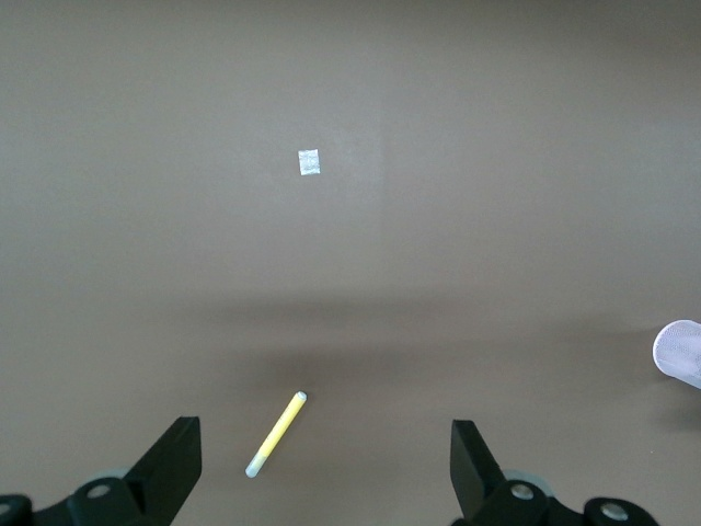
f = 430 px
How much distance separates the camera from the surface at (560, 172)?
540 mm

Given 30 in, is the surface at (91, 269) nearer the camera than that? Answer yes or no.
Yes

